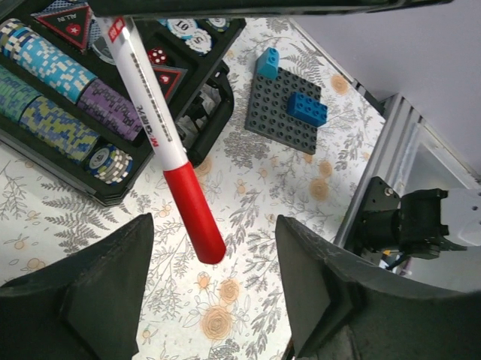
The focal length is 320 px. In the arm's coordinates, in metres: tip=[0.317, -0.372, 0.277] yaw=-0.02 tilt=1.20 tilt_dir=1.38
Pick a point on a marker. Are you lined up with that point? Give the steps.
Marker: at (148, 105)
Spot straight below the gripper: (125, 257)
Error right in the picture ≈ -0.043 m, after correcting for the viewing angle (in raw pixels, the point is right of the landing spot)
Error up in the picture ≈ 0.029 m
Picture right, in the arm's axes = (cos(yaw), sin(yaw)) = (cos(-0.02), sin(-0.02)) = (1.000, -0.020)
Picture up, in the arm's axes = (-sin(yaw), cos(yaw)) = (0.020, 1.000)
Move = error right × picture right + error up × picture up = -0.043 × (1.000, -0.020) + 0.029 × (0.020, 1.000) = (-0.042, 0.030) m
Goal = tip + move = (0.317, -0.372) + (-0.042, 0.030) = (0.275, -0.342) m
Length of the move = √((-0.042)² + 0.030²) = 0.052 m
Lined up (within 0.02 m)? 0.052 ≥ 0.02, so no
